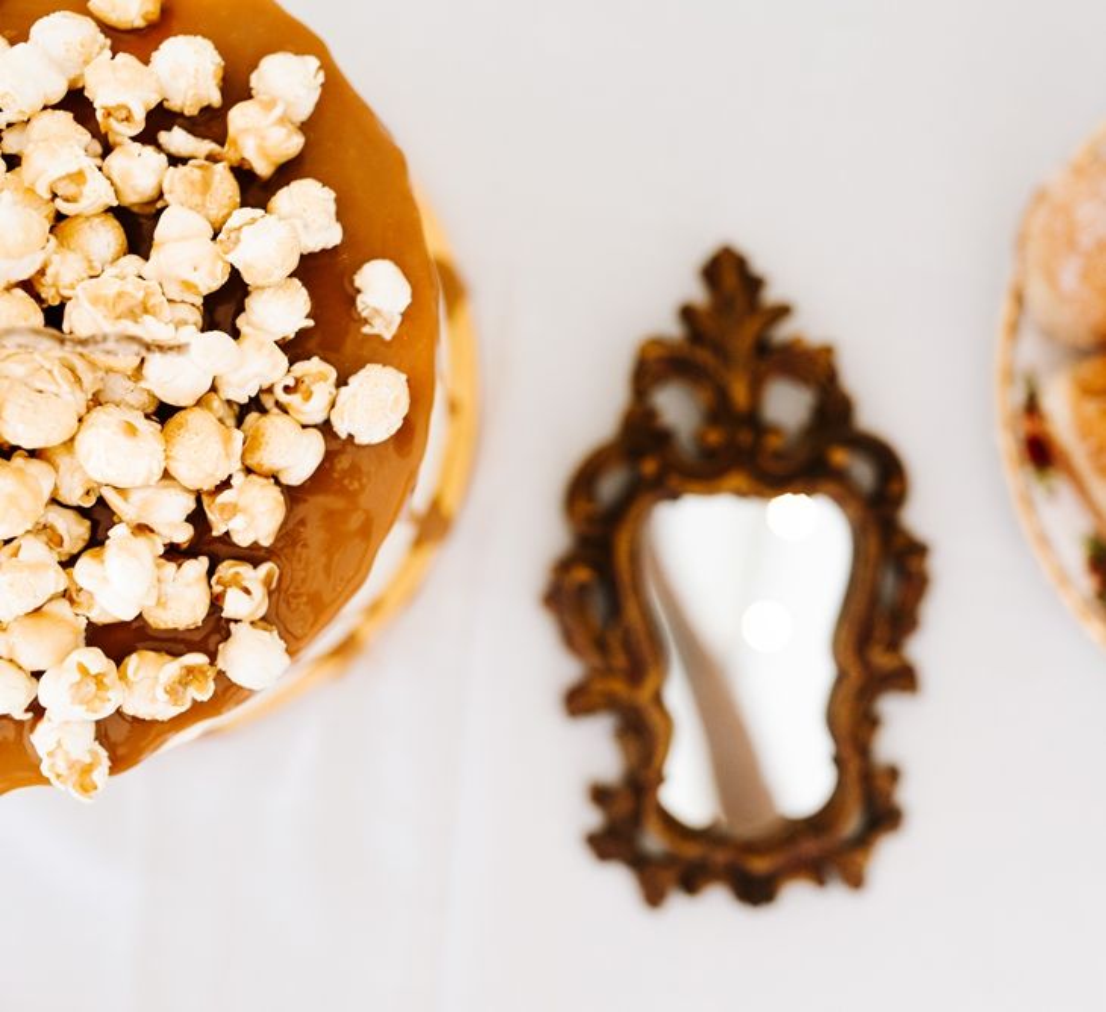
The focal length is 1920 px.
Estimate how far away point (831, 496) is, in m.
0.623
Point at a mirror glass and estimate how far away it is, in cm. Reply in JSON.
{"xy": [749, 652], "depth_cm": 63.0}
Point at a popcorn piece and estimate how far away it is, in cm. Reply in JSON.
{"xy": [120, 308], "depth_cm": 47.4}
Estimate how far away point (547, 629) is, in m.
0.640
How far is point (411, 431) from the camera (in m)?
0.513
